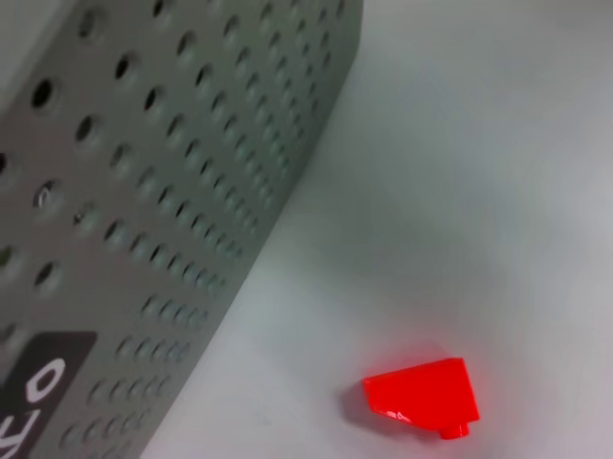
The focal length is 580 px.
Prompt: If I'm looking through this camera, how far away is pixel (219, 251)? Measure in mm. A rough figure will do.
Response: 152mm

Prompt: If I'm looking through this camera, how far away is the block near (421, 394)? Measure in mm. A rough figure will do.
Response: 179mm

Prompt: If I'm looking through this camera, how far away is the storage bin near (173, 183)? Measure in mm. A rough figure will do.
Response: 108mm

Prompt: If I'm looking through this camera, how far away is pixel (553, 88)? Measure in mm. A rough figure will do.
Response: 207mm

Prompt: If I'm looking through this camera, how far away is pixel (390, 151)? Measure in mm. A rough figure will do.
Response: 209mm

Prompt: If I'm looking through this camera, how far away is pixel (146, 138)? Measure in mm. A rough figure will do.
Response: 92mm

Prompt: Find the distance between the storage bin near (173, 183) and the block near (421, 394). Measure in mm. A rough figure will do.
Response: 110mm

